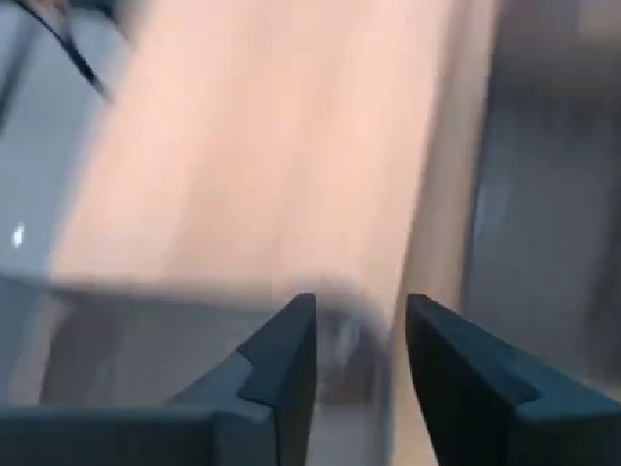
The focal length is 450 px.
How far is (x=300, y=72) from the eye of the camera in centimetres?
26.2

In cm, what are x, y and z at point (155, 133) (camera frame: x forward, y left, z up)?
(27.1, 9.3, 5.9)

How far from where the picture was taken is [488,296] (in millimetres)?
254

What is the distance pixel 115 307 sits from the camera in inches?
9.90

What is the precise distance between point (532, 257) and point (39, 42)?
164.9 centimetres

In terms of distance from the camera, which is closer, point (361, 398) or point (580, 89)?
point (361, 398)

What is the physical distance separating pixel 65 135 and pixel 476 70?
133.6 centimetres

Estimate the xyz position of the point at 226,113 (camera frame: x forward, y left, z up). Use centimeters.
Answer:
(26.6, 4.9, 7.0)

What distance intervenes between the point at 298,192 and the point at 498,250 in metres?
0.121

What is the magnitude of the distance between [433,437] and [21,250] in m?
1.436

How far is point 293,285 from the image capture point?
237 millimetres

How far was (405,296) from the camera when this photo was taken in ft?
0.750

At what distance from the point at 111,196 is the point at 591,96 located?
0.298m

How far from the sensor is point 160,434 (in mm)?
35

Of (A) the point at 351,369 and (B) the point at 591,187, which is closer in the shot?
(A) the point at 351,369

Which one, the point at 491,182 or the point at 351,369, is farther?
the point at 491,182

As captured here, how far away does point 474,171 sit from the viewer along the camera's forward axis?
27.4 centimetres

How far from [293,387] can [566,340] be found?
0.732 feet

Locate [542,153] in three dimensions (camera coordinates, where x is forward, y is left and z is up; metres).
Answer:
(0.270, -0.141, 0.048)

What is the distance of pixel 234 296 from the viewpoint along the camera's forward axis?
0.793 ft

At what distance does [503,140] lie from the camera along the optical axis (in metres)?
0.276
